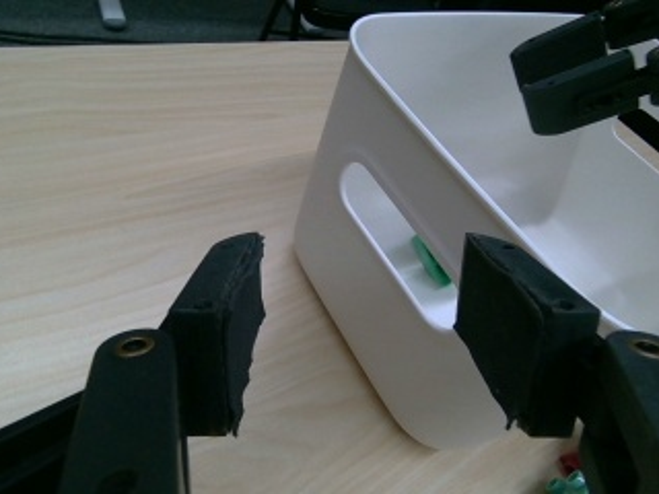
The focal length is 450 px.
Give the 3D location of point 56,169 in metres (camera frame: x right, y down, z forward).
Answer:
(-0.176, -0.050, 0.284)

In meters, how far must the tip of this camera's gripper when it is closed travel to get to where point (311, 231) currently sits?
0.141

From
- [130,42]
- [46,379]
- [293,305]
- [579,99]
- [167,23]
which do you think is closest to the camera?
[579,99]

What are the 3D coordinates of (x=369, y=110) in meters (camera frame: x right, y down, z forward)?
(0.016, -0.055, 0.179)

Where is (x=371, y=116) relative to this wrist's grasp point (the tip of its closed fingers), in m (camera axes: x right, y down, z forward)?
(0.009, -0.059, 0.064)

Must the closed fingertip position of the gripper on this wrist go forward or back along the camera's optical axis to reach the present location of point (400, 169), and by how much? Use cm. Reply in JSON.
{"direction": "forward", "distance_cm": 5.8}

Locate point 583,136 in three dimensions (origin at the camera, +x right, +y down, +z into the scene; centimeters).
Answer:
(20.1, -8.7, 35.4)

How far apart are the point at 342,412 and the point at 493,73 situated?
0.232 metres

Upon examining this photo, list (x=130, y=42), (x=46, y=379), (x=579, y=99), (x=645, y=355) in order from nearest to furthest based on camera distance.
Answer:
(x=645, y=355), (x=579, y=99), (x=46, y=379), (x=130, y=42)

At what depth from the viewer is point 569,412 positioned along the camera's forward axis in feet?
0.249

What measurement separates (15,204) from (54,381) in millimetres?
117

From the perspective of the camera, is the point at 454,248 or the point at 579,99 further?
the point at 579,99

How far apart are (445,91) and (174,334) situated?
25.4cm

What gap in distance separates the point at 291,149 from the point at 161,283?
159 mm

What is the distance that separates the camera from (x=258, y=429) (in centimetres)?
22.2

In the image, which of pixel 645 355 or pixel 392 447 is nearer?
pixel 645 355

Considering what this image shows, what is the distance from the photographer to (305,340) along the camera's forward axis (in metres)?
0.260

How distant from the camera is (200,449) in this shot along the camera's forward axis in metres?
0.210

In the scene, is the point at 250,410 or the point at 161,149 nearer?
the point at 250,410

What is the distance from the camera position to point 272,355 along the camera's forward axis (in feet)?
0.815

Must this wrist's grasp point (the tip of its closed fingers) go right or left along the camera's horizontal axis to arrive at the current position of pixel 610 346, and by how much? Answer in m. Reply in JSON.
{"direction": "right", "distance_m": 0.034}

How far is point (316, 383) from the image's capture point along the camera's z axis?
24.5cm

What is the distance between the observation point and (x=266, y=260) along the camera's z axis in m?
0.287

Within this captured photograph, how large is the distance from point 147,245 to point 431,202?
18.2cm

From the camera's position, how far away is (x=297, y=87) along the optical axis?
16.50 inches

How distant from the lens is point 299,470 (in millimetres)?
216

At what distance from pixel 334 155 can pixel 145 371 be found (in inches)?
6.34
